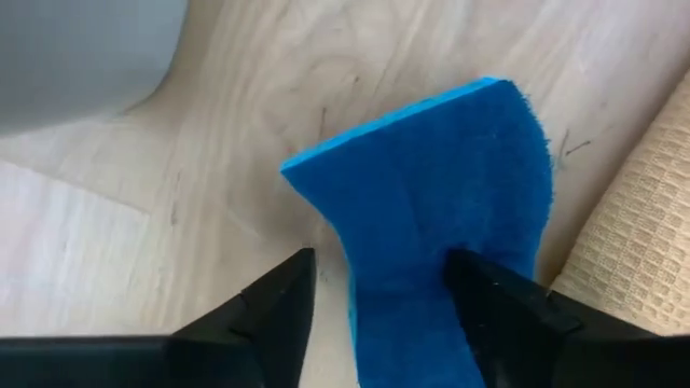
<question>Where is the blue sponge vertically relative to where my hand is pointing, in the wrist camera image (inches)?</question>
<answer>0.6 inches up</answer>
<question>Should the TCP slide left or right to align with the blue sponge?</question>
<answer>Right</answer>
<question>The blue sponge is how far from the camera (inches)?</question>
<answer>4.1 inches</answer>
